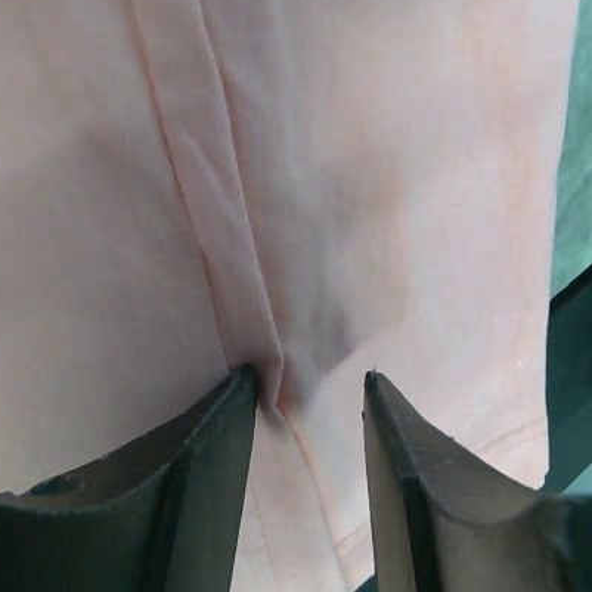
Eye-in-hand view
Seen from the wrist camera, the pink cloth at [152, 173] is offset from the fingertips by 3.0 cm left.
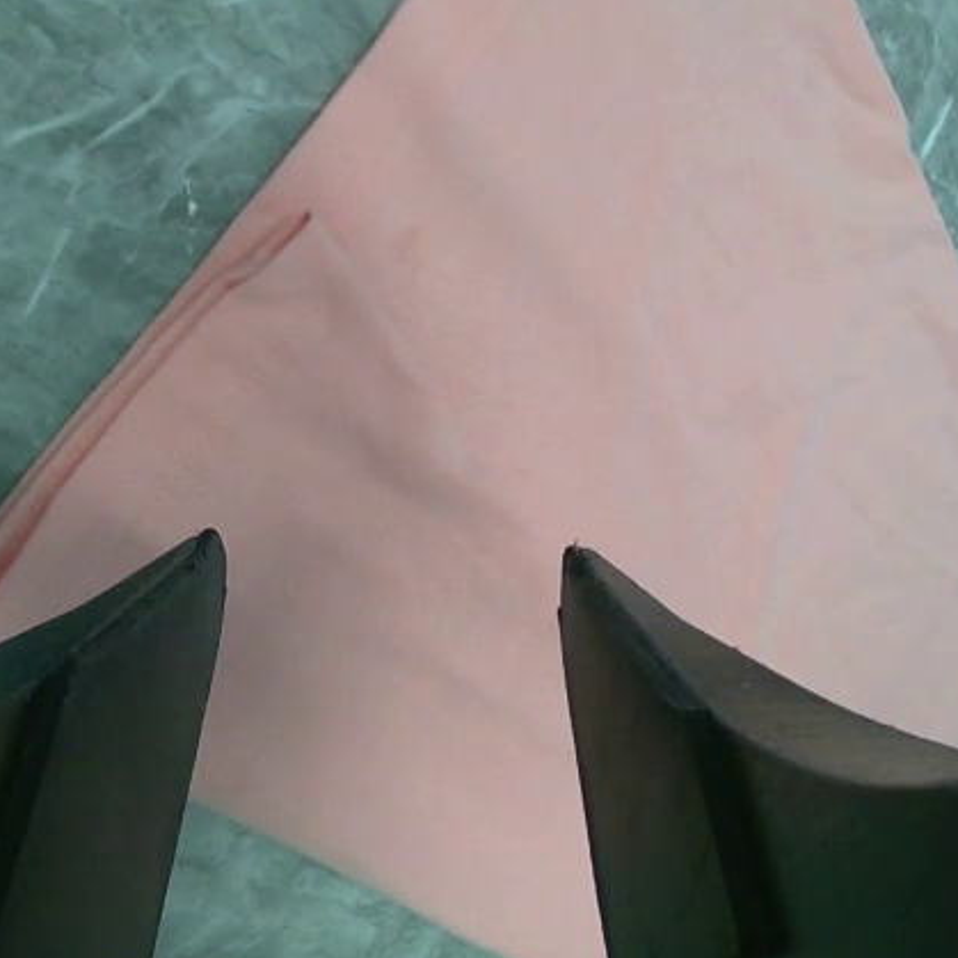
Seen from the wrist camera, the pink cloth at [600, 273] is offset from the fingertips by 5.7 cm right.
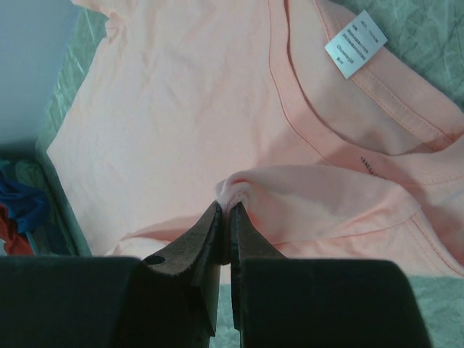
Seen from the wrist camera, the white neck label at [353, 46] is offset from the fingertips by 7.9 cm right.
